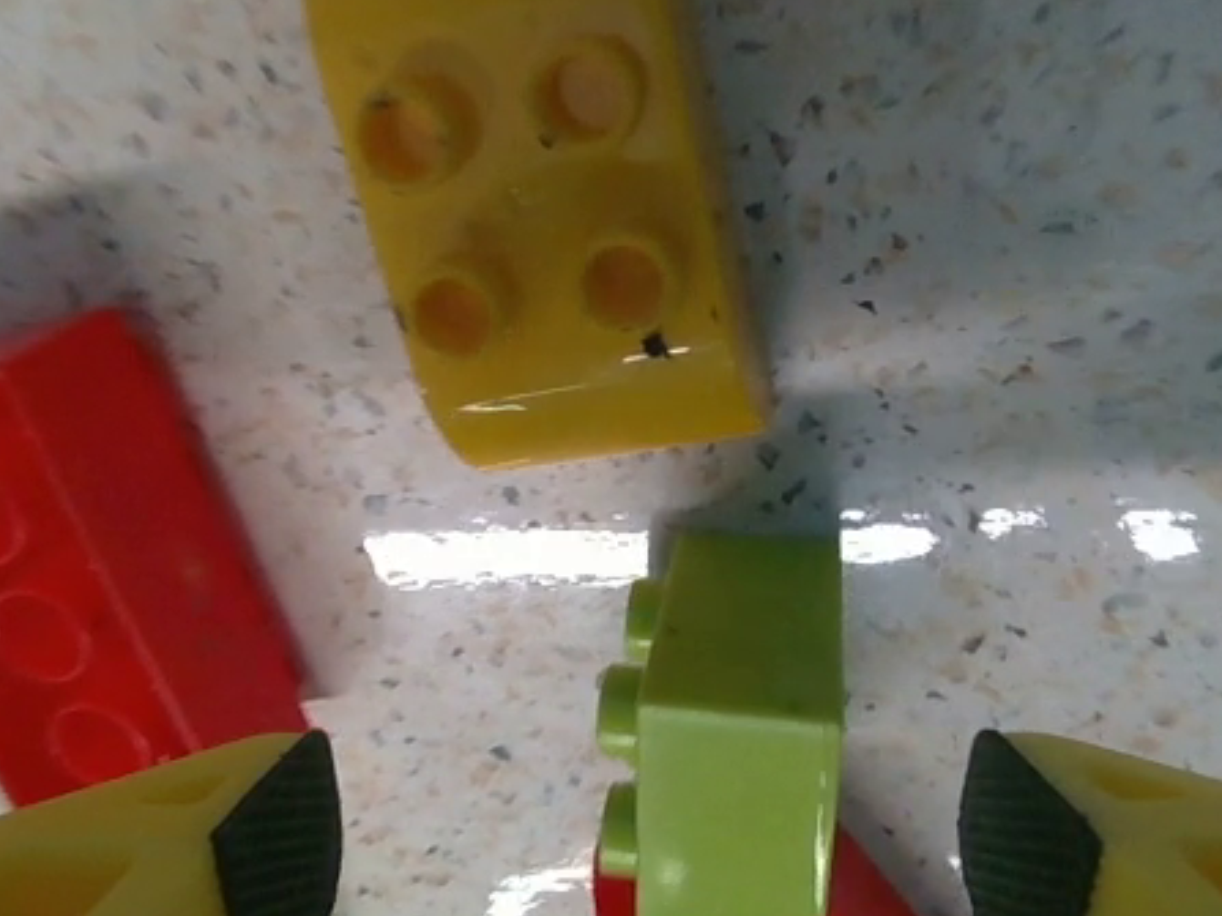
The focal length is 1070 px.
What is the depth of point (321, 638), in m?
0.144
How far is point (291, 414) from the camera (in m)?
0.131
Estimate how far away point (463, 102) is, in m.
0.092
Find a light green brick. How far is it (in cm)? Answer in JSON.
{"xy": [723, 706], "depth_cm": 9.8}
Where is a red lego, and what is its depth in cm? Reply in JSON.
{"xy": [23, 488], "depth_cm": 11.3}
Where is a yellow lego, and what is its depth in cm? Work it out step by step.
Pixel: (498, 1)
Edges: (359, 189), (706, 112)
Apparent span = √((706 − 359)² + (189 − 112)²) = 355 px
True span ≈ 3.2 cm
Depth = focal length × true span ÷ apparent span = 1070 × 3.2 ÷ 355 = 9.6 cm
